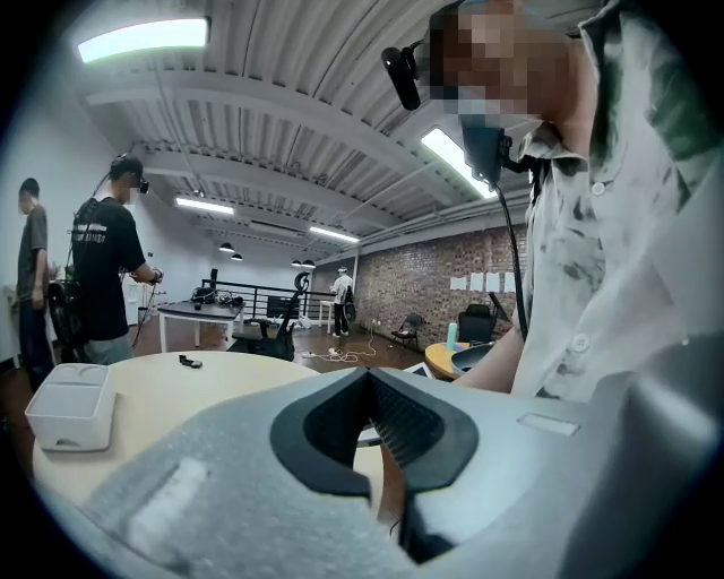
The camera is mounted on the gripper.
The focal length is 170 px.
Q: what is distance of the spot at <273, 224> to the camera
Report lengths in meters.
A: Relative to the camera, the spot at <273, 224> sits at a depth of 4.36 m.
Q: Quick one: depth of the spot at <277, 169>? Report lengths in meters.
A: From where the picture was taken, the spot at <277, 169> is about 2.36 m away.
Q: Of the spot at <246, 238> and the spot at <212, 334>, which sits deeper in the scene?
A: Between the spot at <246, 238> and the spot at <212, 334>, the one lying at greater depth is the spot at <246, 238>.
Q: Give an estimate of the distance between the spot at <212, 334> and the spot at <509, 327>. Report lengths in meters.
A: From the spot at <212, 334> to the spot at <509, 327> it is 5.17 m.
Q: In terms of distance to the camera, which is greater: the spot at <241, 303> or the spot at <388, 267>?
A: Ranking the spot at <241, 303> and the spot at <388, 267> by depth, the farther comes out as the spot at <388, 267>.
